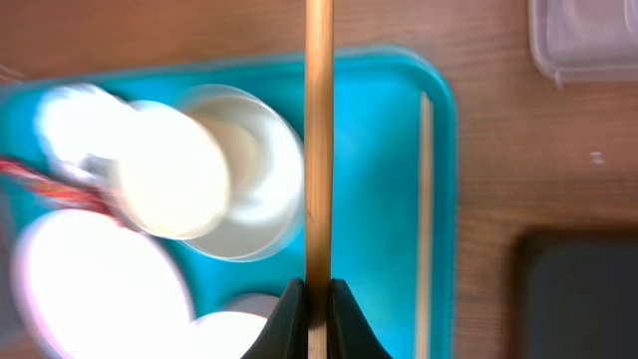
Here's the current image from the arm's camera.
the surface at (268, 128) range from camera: 25.3 centimeters
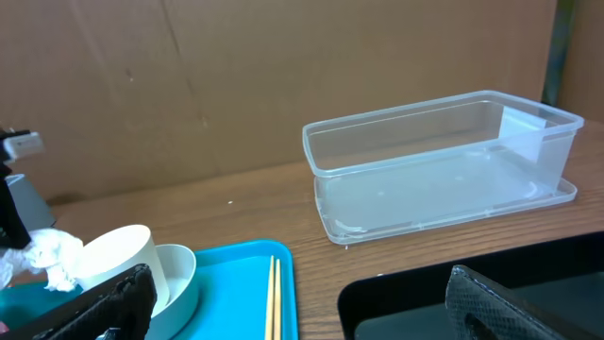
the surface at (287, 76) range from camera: 56.7 centimeters
